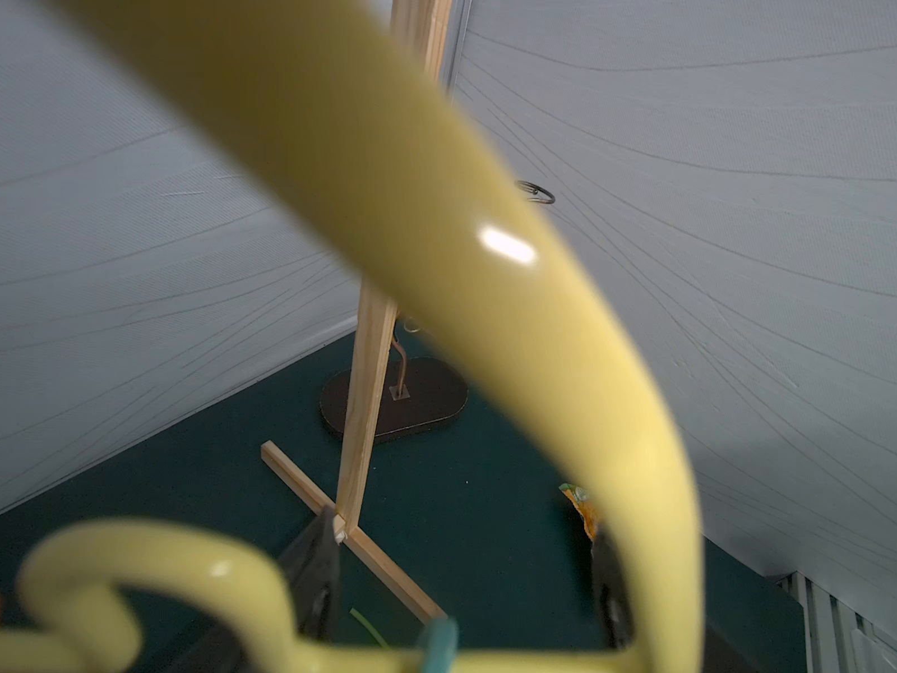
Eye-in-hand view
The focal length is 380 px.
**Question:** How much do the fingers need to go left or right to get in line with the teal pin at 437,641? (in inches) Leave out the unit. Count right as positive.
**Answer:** -0.2

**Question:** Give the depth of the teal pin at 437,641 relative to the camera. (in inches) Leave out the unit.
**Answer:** 2.4

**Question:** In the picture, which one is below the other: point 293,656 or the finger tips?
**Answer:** point 293,656

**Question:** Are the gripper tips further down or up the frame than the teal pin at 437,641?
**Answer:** up

